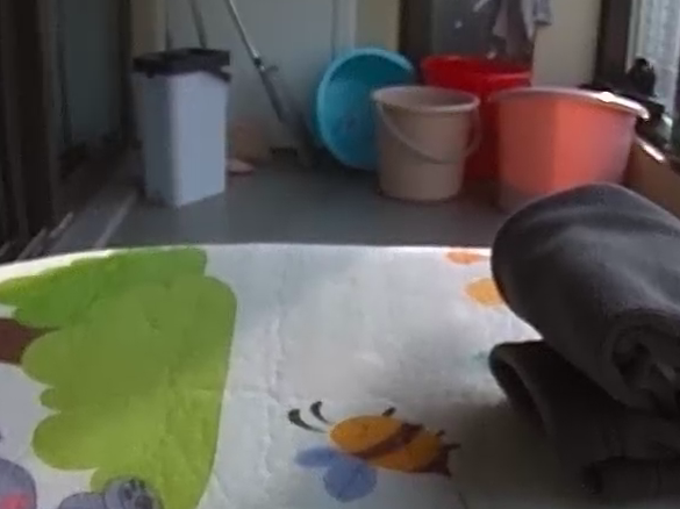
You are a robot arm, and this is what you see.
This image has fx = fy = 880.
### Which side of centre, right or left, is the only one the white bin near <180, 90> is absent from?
right

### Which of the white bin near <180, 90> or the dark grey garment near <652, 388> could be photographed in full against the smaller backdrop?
the dark grey garment

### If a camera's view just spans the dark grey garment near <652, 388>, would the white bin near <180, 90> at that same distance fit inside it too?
no

